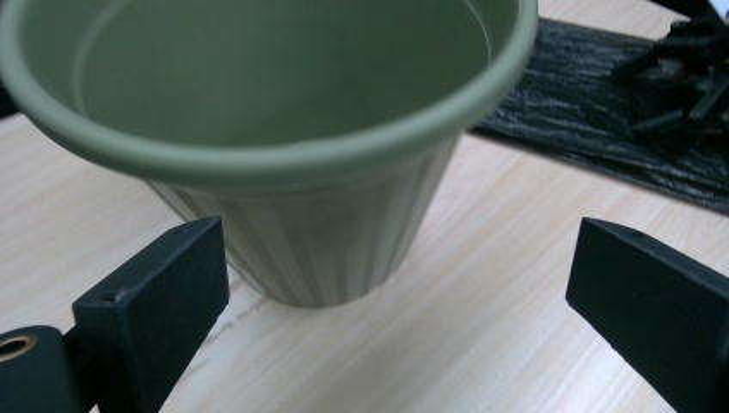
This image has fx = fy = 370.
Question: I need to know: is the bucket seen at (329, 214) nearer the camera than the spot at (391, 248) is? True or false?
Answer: true

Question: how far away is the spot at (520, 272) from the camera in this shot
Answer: It's roughly 29.6 cm from the lens.

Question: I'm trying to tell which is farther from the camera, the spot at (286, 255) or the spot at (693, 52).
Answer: I'd go with the spot at (693, 52).

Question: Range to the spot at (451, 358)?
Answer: Somewhere near 26.2 cm.

